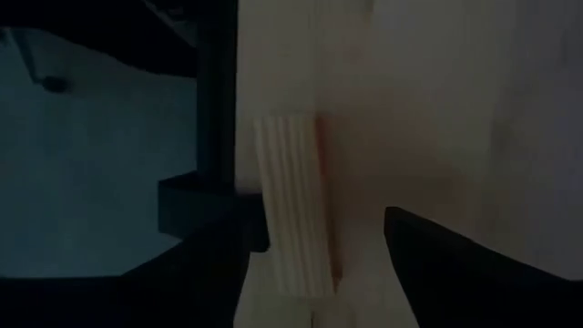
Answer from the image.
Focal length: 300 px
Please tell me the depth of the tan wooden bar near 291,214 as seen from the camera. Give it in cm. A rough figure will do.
13 centimetres
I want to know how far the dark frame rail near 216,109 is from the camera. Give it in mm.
142 millimetres
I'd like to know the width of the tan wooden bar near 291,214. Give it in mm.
28 millimetres
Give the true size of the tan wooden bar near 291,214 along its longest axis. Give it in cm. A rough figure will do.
8 centimetres
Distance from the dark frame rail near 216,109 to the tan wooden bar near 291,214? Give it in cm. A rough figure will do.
6 centimetres
